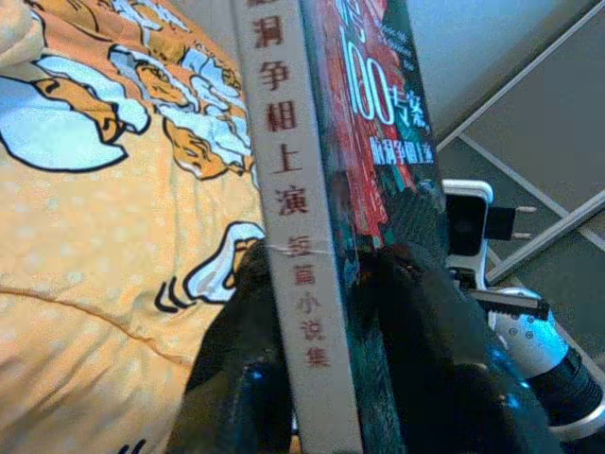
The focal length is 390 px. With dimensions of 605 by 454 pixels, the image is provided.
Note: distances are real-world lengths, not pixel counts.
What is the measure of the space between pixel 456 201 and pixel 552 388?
16.1 cm

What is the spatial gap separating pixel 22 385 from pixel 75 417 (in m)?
0.042

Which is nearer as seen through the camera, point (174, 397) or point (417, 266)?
point (417, 266)

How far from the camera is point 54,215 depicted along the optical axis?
32.2 centimetres

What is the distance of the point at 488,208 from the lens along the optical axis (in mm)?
238

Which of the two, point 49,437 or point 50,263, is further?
point 50,263

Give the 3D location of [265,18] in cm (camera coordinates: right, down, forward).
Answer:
(-0.7, -3.5, 6.4)

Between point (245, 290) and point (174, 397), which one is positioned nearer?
point (245, 290)

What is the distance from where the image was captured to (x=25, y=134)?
35.4 centimetres

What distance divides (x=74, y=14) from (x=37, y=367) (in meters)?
0.573

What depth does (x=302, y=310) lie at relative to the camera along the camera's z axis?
64mm

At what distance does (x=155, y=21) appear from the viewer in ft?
3.120

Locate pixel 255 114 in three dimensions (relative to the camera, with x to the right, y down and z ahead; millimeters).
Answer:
(-8, -19, 65)

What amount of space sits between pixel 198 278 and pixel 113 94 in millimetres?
297

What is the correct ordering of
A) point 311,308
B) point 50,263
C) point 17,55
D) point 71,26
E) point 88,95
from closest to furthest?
1. point 311,308
2. point 50,263
3. point 17,55
4. point 88,95
5. point 71,26

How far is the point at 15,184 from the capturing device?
1.031ft

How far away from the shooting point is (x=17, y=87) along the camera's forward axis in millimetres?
381

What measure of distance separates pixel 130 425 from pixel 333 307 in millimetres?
293

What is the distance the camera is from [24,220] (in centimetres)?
29.9

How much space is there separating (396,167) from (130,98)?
514 millimetres

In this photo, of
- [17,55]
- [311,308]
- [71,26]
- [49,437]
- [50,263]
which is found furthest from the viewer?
[71,26]

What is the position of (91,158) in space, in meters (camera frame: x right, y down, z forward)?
(-0.220, -0.073, 0.397)

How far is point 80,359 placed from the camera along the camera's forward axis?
274mm
